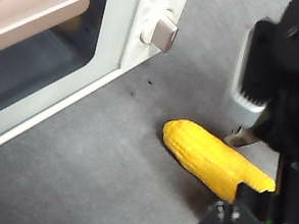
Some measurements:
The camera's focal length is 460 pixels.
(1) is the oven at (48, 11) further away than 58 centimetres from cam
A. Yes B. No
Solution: B
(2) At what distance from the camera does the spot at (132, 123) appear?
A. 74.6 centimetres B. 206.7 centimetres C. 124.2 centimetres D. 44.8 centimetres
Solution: D
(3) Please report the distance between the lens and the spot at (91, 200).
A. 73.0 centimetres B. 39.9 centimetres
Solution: B
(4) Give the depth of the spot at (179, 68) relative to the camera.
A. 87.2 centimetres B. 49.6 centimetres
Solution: B
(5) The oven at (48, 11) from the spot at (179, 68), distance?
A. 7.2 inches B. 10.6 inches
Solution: B
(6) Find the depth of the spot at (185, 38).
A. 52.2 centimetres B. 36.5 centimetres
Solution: A
